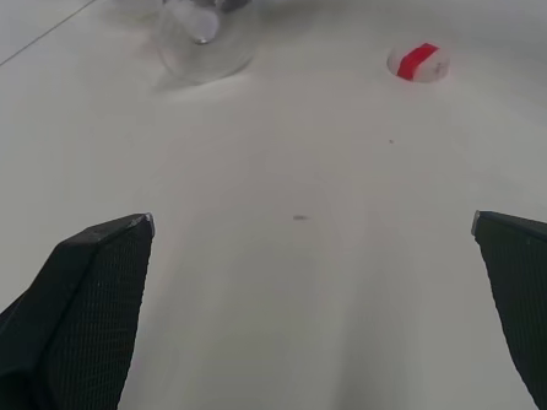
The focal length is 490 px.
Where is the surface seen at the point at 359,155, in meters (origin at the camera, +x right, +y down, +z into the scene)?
(0.046, -0.027, 0.258)

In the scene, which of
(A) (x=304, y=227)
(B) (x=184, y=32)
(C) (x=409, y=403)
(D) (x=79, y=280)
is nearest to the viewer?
(D) (x=79, y=280)

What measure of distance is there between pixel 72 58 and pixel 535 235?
31.7 centimetres

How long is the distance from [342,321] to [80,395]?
136mm

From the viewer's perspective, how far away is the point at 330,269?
20.8 cm

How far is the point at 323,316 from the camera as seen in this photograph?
193 millimetres

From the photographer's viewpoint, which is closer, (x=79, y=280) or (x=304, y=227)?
(x=79, y=280)

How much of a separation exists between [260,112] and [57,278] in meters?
0.224

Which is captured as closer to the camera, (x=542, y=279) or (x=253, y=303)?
(x=542, y=279)

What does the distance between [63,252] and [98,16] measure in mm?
340

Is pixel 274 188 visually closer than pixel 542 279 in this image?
No

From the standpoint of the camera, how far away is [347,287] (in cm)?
20.2

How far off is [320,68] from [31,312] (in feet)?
0.919

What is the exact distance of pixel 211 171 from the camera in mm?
249

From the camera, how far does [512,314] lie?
0.090m

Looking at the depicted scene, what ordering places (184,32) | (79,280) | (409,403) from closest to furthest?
1. (79,280)
2. (409,403)
3. (184,32)

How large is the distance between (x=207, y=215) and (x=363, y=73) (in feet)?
0.509

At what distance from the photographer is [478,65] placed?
12.86 inches

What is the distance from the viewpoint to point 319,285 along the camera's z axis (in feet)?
0.664

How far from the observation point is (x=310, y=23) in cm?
35.9

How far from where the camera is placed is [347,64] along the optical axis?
321 mm

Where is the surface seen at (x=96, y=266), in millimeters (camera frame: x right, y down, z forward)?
(-27, 9, 74)

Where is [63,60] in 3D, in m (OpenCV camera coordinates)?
(-0.140, -0.096, 0.319)
